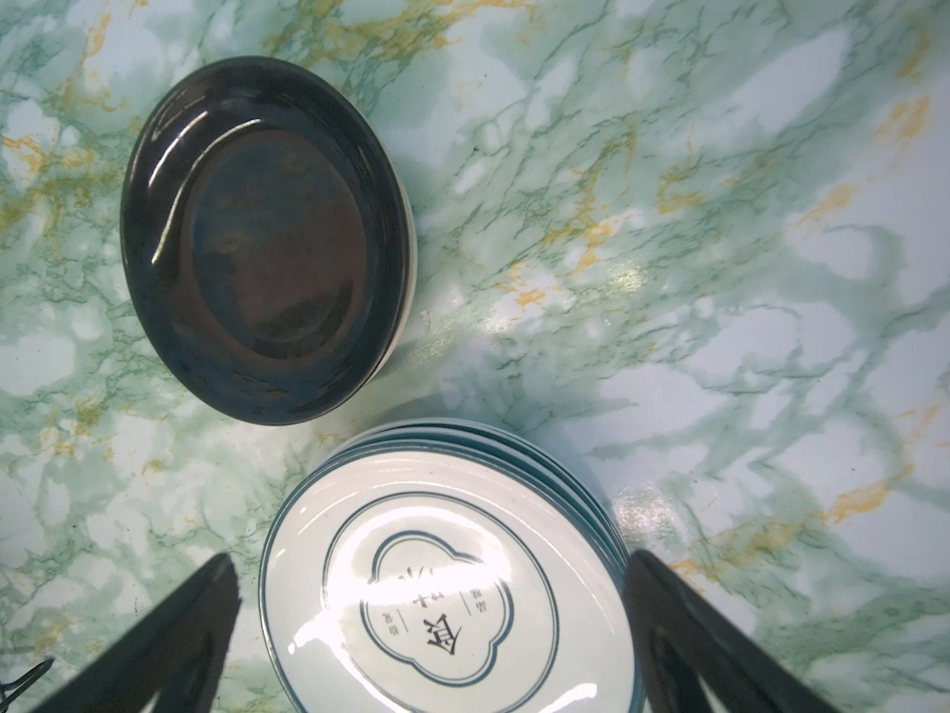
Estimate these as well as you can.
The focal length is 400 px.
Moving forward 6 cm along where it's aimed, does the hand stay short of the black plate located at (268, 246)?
yes
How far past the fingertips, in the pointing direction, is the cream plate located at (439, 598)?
Estimated 0.059 m.
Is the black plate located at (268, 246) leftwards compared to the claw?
yes
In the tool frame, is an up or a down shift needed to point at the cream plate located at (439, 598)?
In the end effector's frame, the vertical direction toward the cream plate located at (439, 598) is down.
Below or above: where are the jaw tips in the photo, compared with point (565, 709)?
The jaw tips appear above point (565, 709) in the photo.
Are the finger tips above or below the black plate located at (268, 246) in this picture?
The finger tips appear below the black plate located at (268, 246) in the picture.
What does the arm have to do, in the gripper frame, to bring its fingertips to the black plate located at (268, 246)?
The gripper should go 0.075 m left, 0.042 m up and 0.130 m forward.
